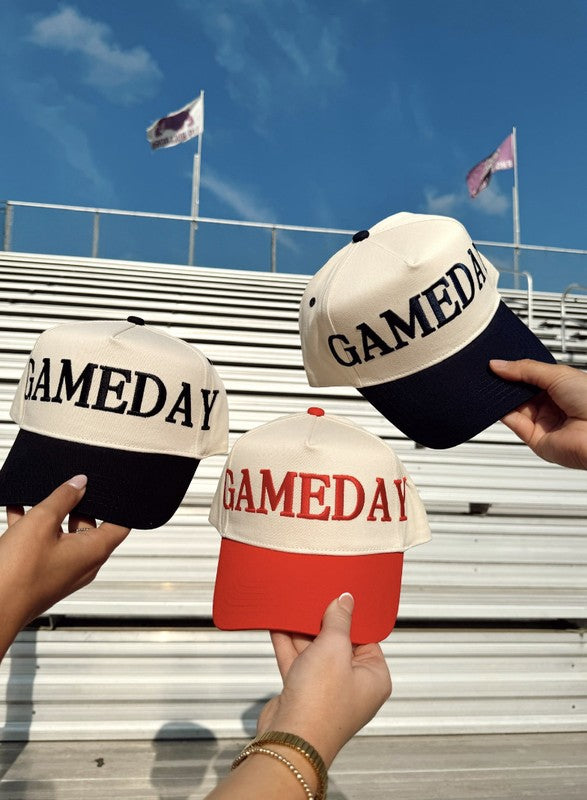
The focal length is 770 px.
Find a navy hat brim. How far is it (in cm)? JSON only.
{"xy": [461, 387], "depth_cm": 66.3}
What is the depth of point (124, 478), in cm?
68.5
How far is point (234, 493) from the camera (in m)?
0.689
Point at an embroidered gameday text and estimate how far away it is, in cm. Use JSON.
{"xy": [114, 392], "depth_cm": 68.5}
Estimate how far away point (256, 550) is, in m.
0.671
